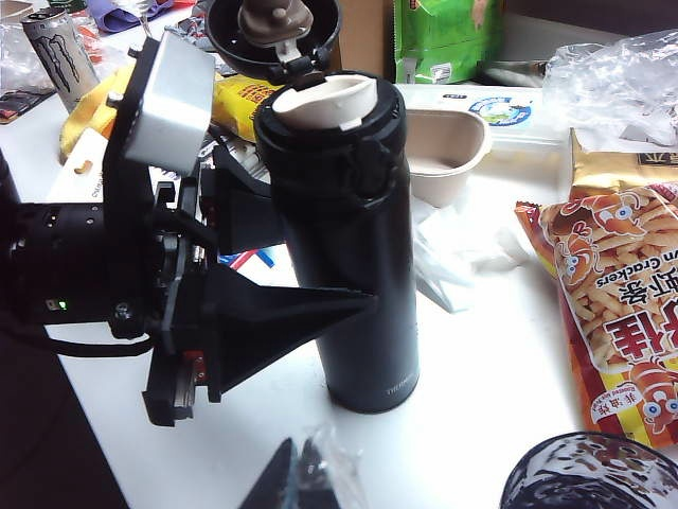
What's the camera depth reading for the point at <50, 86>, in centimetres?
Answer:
77.6 cm
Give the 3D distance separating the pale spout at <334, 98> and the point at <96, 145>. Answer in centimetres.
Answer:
33.2 cm
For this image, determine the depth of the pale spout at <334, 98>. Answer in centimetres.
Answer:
17.6 cm
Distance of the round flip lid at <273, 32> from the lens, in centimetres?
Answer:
21.1 cm
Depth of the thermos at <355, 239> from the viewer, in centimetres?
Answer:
20.8 cm
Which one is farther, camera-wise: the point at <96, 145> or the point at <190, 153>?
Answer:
the point at <96, 145>
